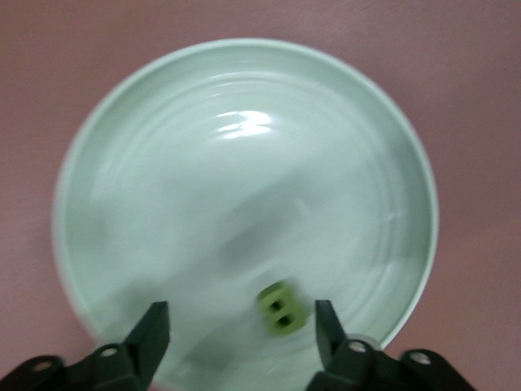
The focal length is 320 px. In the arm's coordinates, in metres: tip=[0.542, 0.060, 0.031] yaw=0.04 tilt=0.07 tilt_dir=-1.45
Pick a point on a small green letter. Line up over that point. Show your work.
Small green letter: pixel (277, 307)
Spot straight below the gripper: (243, 285)
Error right in the picture: about 0.020 m
Error up in the picture: about -0.013 m
Picture right, in the arm's axes = (cos(yaw), sin(yaw)) = (cos(0.04), sin(0.04)) = (0.999, 0.040)
Picture up, in the arm's axes = (-sin(yaw), cos(yaw)) = (-0.040, 0.999)
Move = error right * picture right + error up * picture up = 0.020 * (0.999, 0.040) + (-0.013) * (-0.040, 0.999) = (0.021, -0.012) m
Goal = tip + move = (0.542, 0.060) + (0.021, -0.012) = (0.563, 0.048) m
Distance to move = sqrt(0.021^2 + (-0.012)^2) = 0.024 m
Already lined up (within 0.02 m)? 0.024 >= 0.02, so no
